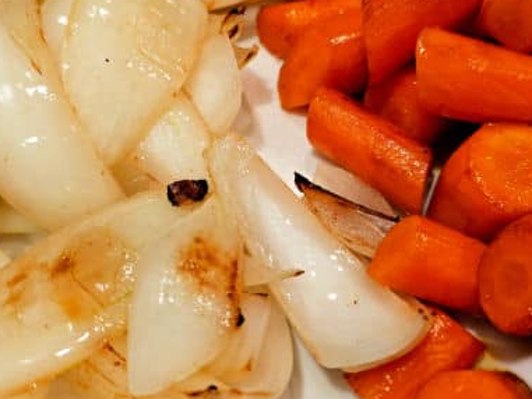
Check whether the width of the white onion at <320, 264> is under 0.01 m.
No.
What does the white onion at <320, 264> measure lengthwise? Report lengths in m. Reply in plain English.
I make the white onion at <320, 264> about 0.071 m.
